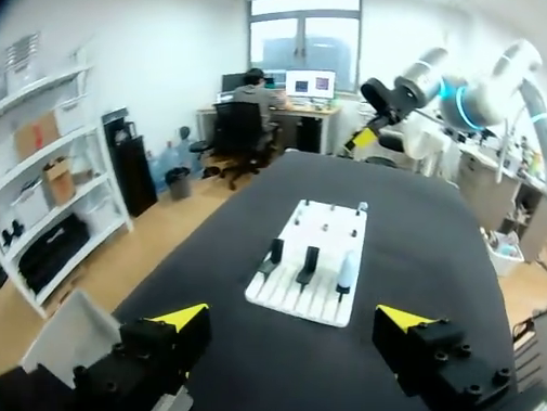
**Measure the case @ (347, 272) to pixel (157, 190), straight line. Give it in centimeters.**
approx. 234.3 cm

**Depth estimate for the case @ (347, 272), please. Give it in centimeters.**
approx. 28.9 cm

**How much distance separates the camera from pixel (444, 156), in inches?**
approx. 71.4 in

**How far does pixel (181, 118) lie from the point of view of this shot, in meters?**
approx. 2.339 m

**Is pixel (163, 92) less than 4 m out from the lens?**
yes

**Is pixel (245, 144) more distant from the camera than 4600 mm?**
no

